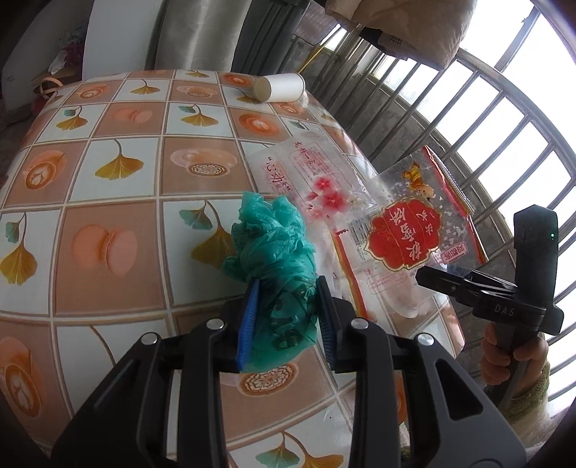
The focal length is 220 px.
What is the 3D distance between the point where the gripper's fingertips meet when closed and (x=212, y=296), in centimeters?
5.8

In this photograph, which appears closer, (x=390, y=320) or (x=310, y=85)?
(x=390, y=320)

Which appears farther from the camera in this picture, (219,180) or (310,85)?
(310,85)

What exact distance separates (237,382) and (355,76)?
1613 millimetres

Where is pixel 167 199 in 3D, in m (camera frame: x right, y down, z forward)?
(-0.106, -0.026, 0.172)

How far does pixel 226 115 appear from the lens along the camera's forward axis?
0.950 ft

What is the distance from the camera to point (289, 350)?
104 mm

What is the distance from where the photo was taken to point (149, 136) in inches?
7.98

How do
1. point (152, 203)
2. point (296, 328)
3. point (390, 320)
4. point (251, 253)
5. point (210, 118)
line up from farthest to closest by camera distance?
point (210, 118) > point (390, 320) > point (152, 203) > point (251, 253) > point (296, 328)

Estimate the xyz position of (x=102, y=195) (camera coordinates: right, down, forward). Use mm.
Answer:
(-163, -30, 140)

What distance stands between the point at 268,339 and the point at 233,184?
0.159 metres

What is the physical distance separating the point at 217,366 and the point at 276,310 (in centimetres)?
4.9

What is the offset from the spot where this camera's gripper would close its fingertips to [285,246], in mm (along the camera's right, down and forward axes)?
(-2, -25, 1)

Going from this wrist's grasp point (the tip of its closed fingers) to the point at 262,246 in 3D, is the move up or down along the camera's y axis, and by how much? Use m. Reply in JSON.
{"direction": "up", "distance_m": 0.025}

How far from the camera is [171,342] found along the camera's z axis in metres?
0.068

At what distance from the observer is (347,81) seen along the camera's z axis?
1221 mm

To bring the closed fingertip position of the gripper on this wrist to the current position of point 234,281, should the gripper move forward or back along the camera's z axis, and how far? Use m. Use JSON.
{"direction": "forward", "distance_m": 0.030}

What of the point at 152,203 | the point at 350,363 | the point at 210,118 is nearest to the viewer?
the point at 350,363

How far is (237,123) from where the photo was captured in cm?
28.8

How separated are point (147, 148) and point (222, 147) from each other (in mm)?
90

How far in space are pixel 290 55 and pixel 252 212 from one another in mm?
1564

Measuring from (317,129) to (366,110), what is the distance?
98.9 cm

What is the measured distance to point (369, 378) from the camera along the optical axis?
49 mm

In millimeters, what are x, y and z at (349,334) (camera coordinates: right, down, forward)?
(22, 38, 73)

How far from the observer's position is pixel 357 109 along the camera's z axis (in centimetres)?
117.8

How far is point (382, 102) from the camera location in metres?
1.026

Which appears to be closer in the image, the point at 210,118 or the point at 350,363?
the point at 350,363
